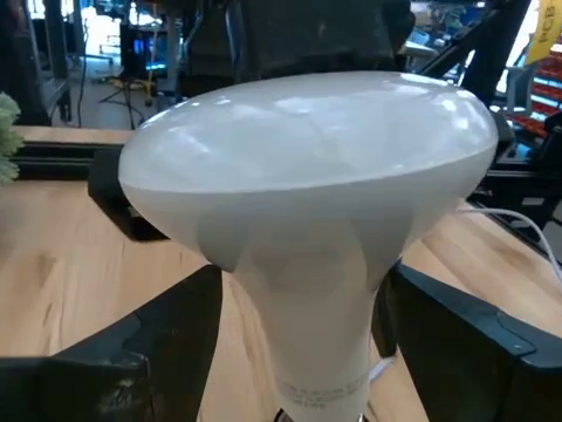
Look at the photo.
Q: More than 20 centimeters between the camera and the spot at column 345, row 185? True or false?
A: false
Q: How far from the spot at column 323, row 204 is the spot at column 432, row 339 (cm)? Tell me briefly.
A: My estimate is 4.0 centimeters.
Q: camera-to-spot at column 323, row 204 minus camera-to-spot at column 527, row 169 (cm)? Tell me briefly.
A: About -54.7 centimeters.
